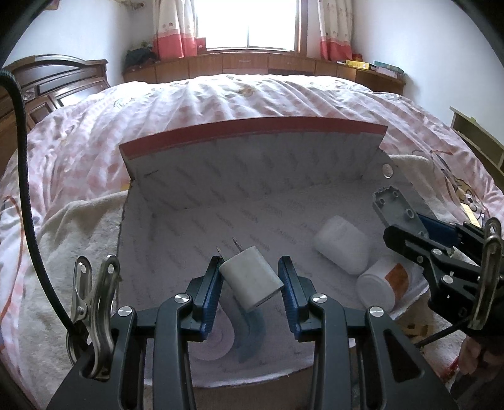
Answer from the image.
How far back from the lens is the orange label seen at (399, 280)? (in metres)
Approximately 0.108 m.
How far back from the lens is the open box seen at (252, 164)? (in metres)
Approximately 0.179 m.
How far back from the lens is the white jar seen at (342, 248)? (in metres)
Approximately 0.149 m.
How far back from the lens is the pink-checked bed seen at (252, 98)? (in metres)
Approximately 0.367 m.
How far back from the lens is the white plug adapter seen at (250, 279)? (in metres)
Approximately 0.096 m.
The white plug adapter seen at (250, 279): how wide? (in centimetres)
It measures about 2.4 cm.
